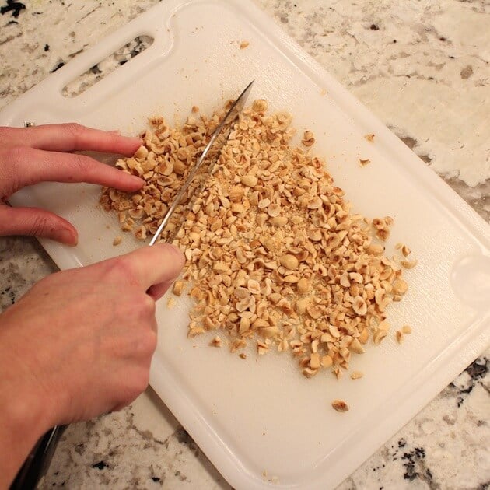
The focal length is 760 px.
<question>Let me check the distance from the handle hole in cutting board near x=106, y=66 to the pile of chopped nuts near x=266, y=242. (in metres)</question>
<answer>about 0.224 metres</answer>
<question>please estimate depth for the pile of chopped nuts
(in metres)</question>
<answer>about 0.597 metres</answer>
<question>How far is the handle hole in cutting board from where the picture was taken in metres?</question>
<answer>about 0.674 metres</answer>
<question>How far is it from the spot at pixel x=436, y=190 over to the chef's knife near x=205, y=153 in metres?</question>
<answer>about 0.194 metres</answer>
